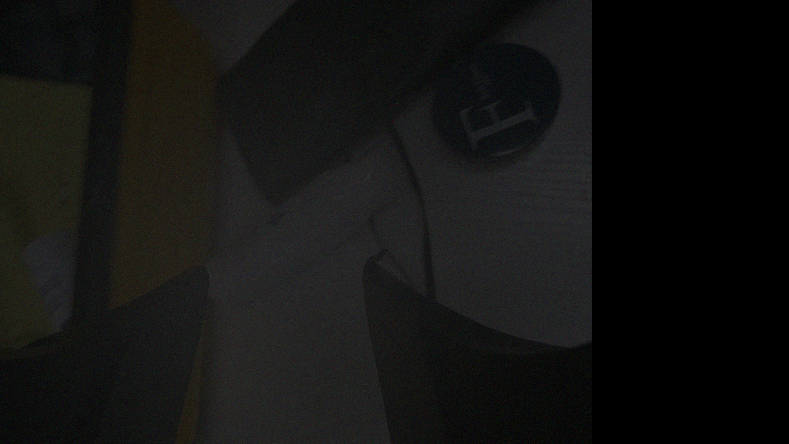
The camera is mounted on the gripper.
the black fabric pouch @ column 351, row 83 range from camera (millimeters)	229
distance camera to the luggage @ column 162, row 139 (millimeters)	249
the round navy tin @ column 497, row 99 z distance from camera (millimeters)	193
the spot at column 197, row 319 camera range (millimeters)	135
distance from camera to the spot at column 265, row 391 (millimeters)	288
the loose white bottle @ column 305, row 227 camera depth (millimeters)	232
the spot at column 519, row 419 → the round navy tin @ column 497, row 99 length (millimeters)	187
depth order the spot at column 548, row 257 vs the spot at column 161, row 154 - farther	spot at column 161, row 154
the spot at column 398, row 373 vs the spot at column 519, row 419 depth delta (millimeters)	49
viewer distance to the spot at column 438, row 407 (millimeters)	71
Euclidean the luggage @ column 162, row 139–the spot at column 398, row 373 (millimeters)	215
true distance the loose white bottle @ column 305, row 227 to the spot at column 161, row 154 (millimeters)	111
